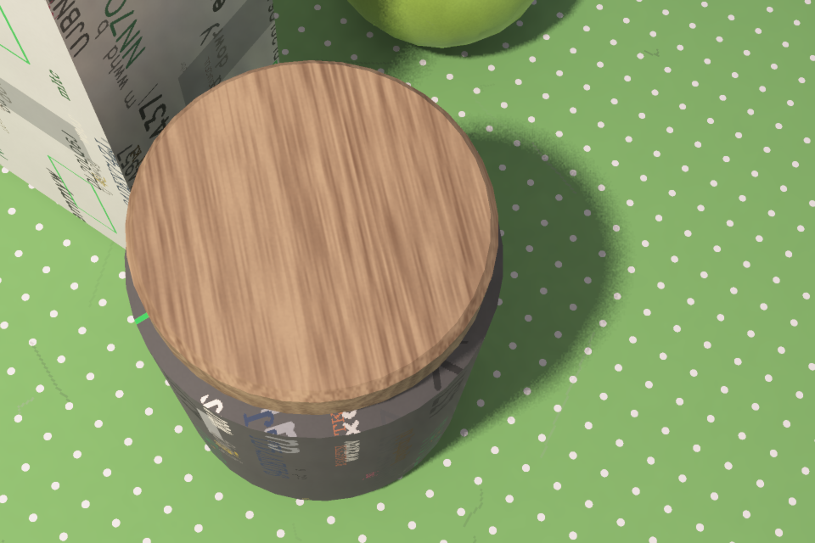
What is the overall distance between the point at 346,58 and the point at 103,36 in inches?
6.26

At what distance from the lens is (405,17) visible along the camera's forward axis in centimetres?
34.2

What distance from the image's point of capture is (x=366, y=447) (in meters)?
0.255

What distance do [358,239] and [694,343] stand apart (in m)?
0.160

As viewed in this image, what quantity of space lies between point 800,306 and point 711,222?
1.58 inches

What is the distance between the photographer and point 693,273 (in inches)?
14.09

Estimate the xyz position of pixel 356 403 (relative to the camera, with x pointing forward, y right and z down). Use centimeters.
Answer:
(22.5, -1.1, 2.8)

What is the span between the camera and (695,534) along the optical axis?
0.327 metres

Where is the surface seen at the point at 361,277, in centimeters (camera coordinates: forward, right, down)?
(22.8, -1.0, 0.1)

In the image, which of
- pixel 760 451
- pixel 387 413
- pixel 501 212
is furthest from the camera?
pixel 501 212

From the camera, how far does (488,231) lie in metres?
0.233

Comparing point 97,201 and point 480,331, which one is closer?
point 480,331

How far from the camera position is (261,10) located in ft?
0.957

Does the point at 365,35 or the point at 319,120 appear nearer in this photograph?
the point at 319,120

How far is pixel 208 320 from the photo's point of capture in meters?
0.223

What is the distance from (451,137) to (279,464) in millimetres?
94

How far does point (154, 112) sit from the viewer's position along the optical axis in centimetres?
27.1
